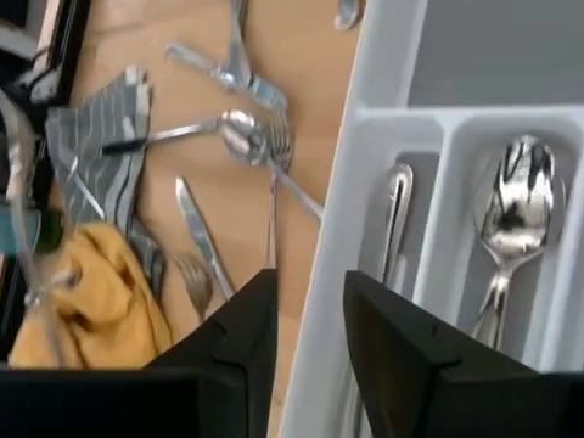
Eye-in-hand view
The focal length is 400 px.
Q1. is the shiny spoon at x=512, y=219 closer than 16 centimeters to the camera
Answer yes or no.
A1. No

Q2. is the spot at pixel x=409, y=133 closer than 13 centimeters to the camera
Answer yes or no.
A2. No

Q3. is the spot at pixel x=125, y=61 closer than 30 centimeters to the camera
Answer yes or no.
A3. No

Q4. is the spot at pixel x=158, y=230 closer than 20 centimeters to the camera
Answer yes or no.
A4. No

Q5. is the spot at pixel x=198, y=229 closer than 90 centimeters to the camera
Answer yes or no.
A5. Yes

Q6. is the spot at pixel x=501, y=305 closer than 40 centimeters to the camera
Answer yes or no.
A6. Yes

